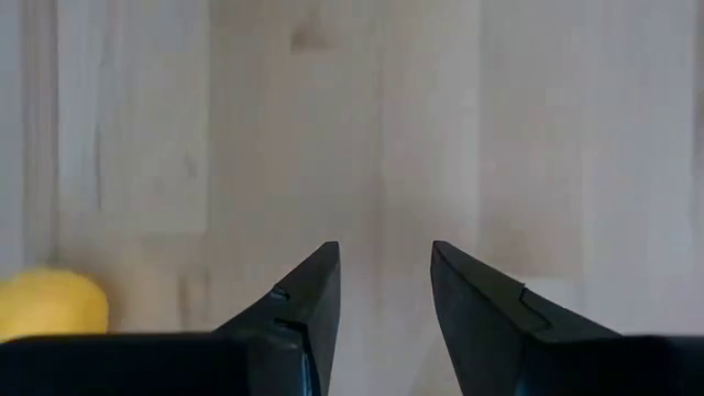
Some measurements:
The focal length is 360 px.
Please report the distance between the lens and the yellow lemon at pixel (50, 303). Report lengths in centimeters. It's 15.7 cm away.
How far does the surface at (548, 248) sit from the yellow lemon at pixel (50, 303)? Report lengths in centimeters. My estimate is 22.7 cm.
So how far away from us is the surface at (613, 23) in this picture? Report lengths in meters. 0.162 m.
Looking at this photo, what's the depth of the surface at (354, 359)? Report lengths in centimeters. Maybe 18.1 cm.
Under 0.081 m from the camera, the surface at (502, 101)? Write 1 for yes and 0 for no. 0
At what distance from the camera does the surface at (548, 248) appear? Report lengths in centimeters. About 16.7 cm.
